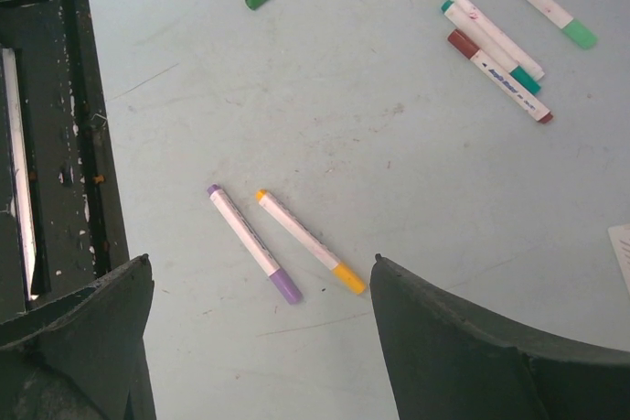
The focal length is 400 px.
Operator: Check the distance from my fingertips to the green-capped marker @ (x=570, y=25). (Unit: cm)
Robot: 43.1 cm
